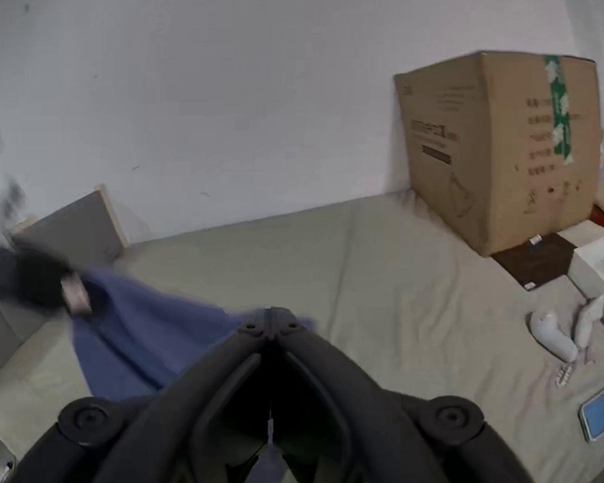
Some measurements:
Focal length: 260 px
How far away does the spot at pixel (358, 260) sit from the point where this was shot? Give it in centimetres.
72.5 cm

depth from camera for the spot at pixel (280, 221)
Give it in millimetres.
1100 mm

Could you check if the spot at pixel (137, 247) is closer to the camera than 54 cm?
no

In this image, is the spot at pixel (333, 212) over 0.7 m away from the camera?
yes

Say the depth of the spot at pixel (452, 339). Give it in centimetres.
42.4 cm

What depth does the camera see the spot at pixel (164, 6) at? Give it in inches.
27.8 in

